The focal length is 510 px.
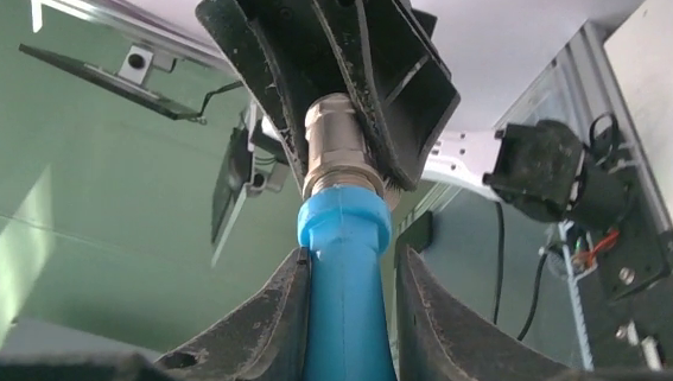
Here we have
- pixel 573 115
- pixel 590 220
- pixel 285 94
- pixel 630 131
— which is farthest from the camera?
pixel 573 115

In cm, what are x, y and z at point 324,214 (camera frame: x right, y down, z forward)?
(-0.3, 0.7, 14.1)

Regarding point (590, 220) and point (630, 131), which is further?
point (630, 131)

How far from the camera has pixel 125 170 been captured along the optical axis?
1536 millimetres

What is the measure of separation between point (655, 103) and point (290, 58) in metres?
0.47

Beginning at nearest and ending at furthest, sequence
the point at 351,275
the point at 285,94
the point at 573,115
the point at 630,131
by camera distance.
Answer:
the point at 351,275
the point at 285,94
the point at 630,131
the point at 573,115

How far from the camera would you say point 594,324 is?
49.5cm

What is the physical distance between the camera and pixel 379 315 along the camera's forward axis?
0.382 feet

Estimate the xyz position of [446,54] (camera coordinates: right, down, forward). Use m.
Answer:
(0.168, -0.207, 0.771)

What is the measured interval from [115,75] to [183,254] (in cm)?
104.2

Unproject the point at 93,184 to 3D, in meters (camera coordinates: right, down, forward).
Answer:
(-0.727, -0.017, 1.563)

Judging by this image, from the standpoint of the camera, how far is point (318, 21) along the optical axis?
21.7 centimetres

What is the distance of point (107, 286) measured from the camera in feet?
6.10

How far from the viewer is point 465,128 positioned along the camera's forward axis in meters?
0.88

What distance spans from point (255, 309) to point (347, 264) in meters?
0.04

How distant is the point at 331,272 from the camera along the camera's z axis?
0.12m

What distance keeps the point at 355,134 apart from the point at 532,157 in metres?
0.34

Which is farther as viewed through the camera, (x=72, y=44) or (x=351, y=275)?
(x=72, y=44)

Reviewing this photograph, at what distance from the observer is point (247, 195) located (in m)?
0.76

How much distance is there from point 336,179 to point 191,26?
0.72 meters

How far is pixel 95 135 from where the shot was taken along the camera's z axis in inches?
57.55

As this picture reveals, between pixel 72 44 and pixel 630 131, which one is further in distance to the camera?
pixel 72 44
